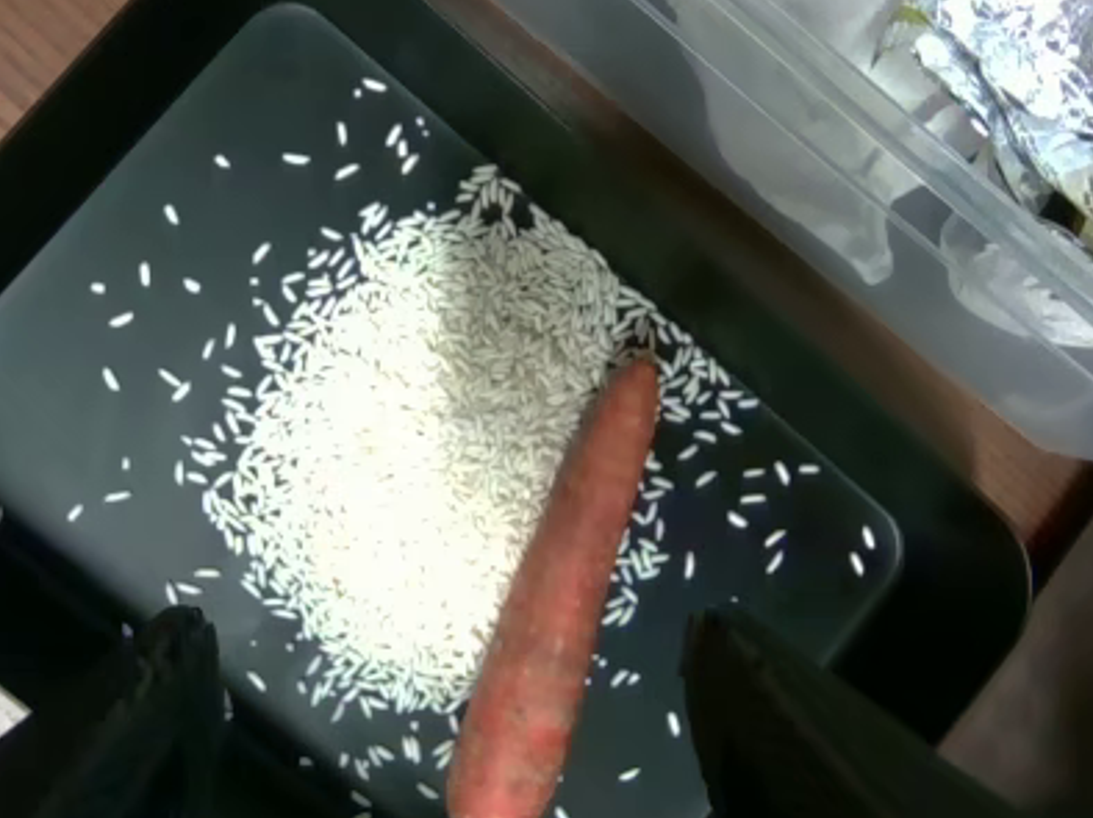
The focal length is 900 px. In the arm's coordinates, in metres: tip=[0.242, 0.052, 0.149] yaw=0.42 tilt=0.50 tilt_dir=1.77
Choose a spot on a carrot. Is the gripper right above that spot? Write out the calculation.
Carrot: pixel (522, 716)
Where the gripper would land: (374, 474)
Error right in the image ~ 0.037 m
Error up in the image ~ -0.058 m
Image right, in the arm's axes = (cos(yaw), sin(yaw)) = (cos(0.42), sin(0.42)) = (0.913, 0.408)
Image up, in the arm's axes = (-sin(yaw), cos(yaw)) = (-0.408, 0.913)
Move = error right * image right + error up * image up = 0.037 * (0.913, 0.408) + (-0.058) * (-0.408, 0.913) = (0.057, -0.038) m
Goal = tip + move = (0.242, 0.052) + (0.057, -0.038) = (0.299, 0.014) m
Length of the move = sqrt(0.057**2 + (-0.038)**2) = 0.069 m
Lined up (within 0.02 m)? 0.069 >= 0.02, so no
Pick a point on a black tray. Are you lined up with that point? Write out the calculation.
Black tray: pixel (267, 15)
Where the gripper would land: (374, 474)
Error right in the image ~ -0.031 m
Error up in the image ~ 0.127 m
Image right, in the arm's axes = (cos(yaw), sin(yaw)) = (cos(0.42), sin(0.42)) = (0.913, 0.408)
Image up, in the arm's axes = (-sin(yaw), cos(yaw)) = (-0.408, 0.913)
Move = error right * image right + error up * image up = -0.031 * (0.913, 0.408) + 0.127 * (-0.408, 0.913) = (-0.080, 0.103) m
Goal = tip + move = (0.242, 0.052) + (-0.080, 0.103) = (0.162, 0.155) m
Length of the move = sqrt((-0.080)**2 + 0.103**2) = 0.130 m
Lined up (within 0.02 m)? 0.130 >= 0.02, so no
